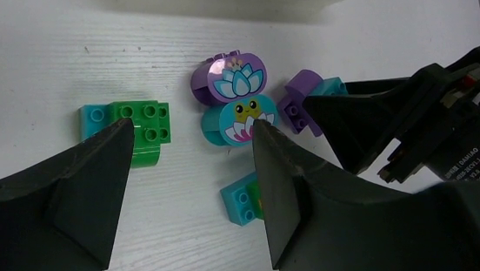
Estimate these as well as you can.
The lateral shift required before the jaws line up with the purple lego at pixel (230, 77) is 2.4 centimeters right.
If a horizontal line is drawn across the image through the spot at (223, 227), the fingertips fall above it.
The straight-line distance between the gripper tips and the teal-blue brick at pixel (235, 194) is 16.6 centimeters.
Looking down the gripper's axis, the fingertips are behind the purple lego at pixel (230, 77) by 11.0 centimeters.
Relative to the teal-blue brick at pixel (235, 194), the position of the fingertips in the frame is higher.
